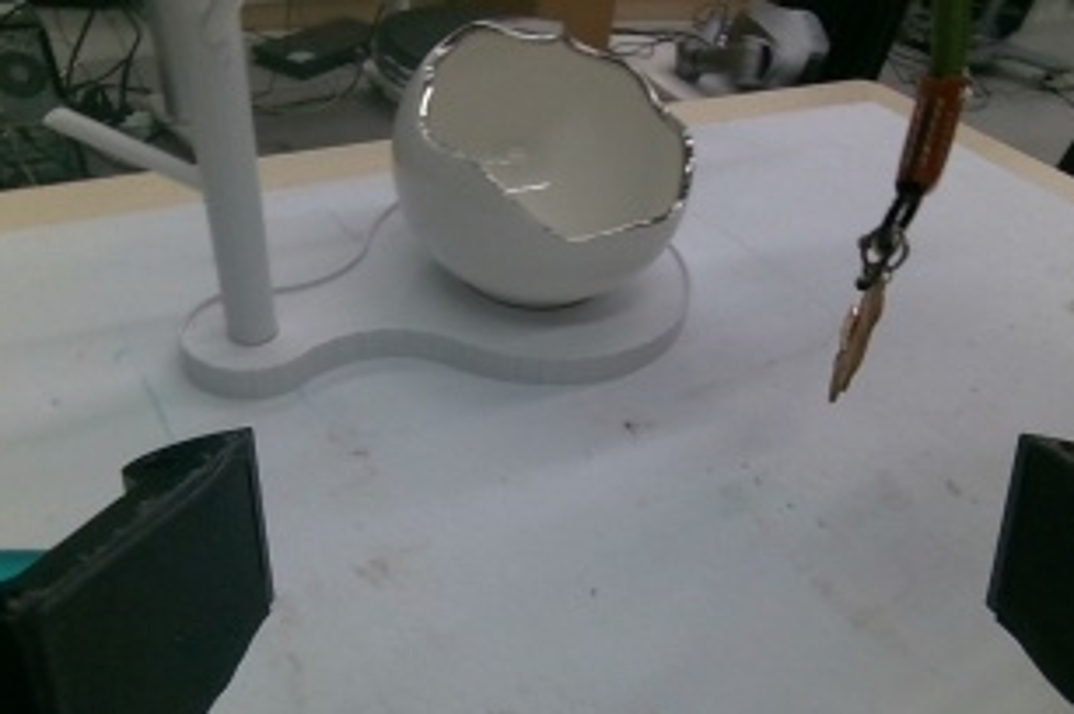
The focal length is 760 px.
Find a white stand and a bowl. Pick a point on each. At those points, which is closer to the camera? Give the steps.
White stand: at (390, 309), depth ≈ 34.8 cm
Bowl: at (540, 138), depth ≈ 38.3 cm
Compare the depths: 34.8 < 38.3
Closer to the camera: white stand
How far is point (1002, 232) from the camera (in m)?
0.54
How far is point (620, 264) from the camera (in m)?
0.33
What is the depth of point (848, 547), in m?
0.30
